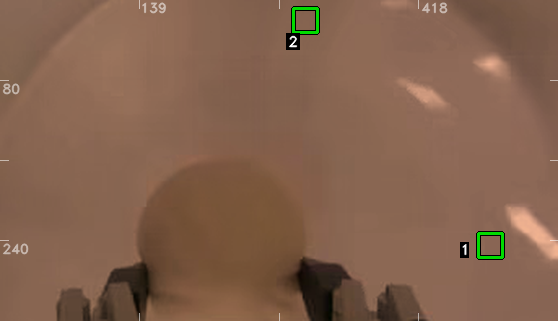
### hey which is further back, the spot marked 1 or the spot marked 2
the spot marked 1

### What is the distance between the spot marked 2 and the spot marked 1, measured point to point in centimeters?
roughly 16.4 centimeters

